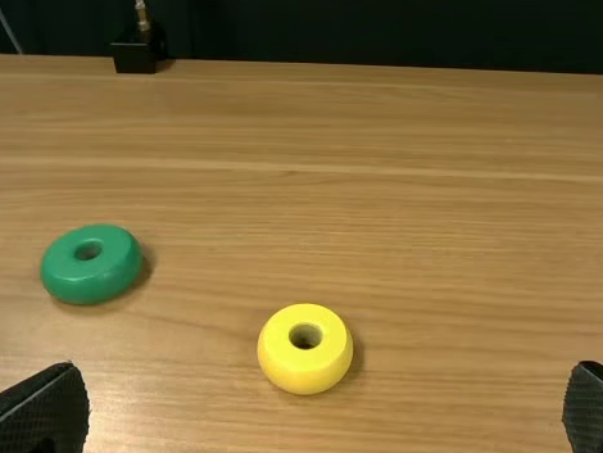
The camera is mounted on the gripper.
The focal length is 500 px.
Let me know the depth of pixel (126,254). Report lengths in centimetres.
30.5
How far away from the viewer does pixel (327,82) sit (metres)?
0.549
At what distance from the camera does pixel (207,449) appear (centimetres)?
23.2
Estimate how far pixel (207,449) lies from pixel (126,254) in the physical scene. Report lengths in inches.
5.1
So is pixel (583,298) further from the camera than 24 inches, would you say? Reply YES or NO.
NO
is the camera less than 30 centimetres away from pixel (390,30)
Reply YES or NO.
NO
